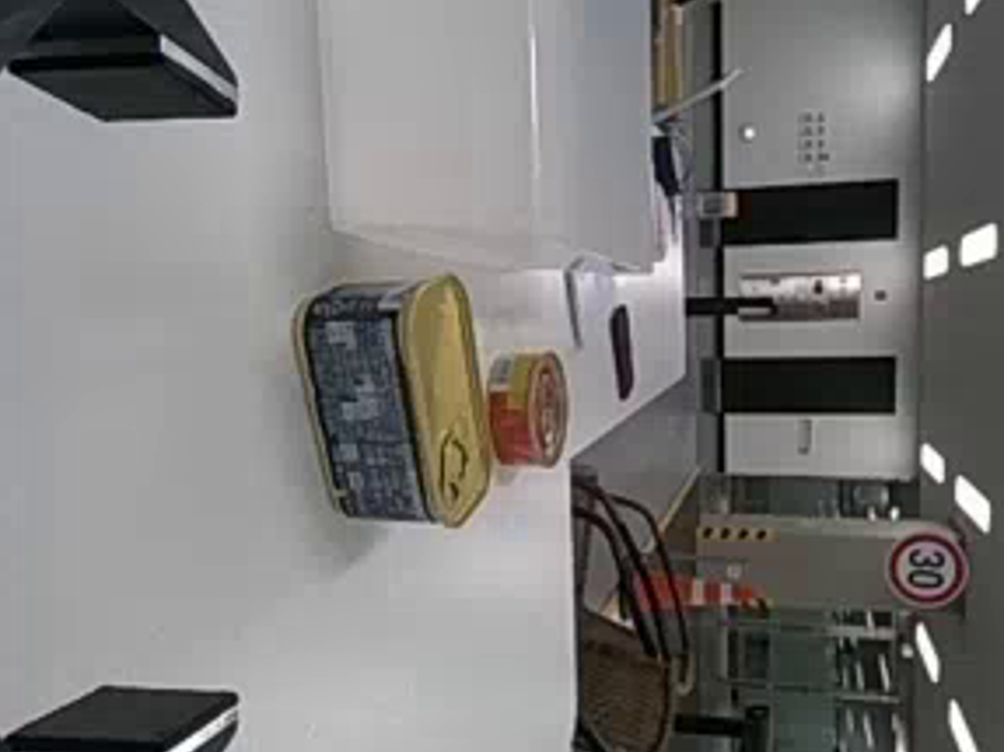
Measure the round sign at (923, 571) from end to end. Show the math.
Actual span ~ 44.5 cm
Opposite edges: (890, 571), (967, 571)
Apparent span = 967 - 890 = 77 px
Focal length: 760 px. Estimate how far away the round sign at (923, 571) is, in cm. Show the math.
Distance = focal length * actual span / apparent span = 760 * 44.5 / 77 = 439.2 cm
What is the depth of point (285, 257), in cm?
35.7
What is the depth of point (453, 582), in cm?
53.6
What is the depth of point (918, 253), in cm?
1053.9
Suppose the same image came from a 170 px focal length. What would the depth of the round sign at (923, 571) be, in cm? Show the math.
Distance = focal length * actual span / apparent span = 170 * 44.5 / 77 = 98.2 cm
